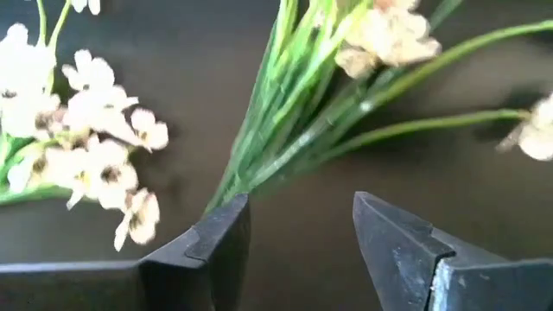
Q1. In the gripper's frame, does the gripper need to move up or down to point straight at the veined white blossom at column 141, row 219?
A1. You'd move down.

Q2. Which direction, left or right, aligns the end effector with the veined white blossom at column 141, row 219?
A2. Easy: left.

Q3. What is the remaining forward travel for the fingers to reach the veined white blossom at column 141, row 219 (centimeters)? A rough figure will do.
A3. 6 centimeters in the pointing direction.

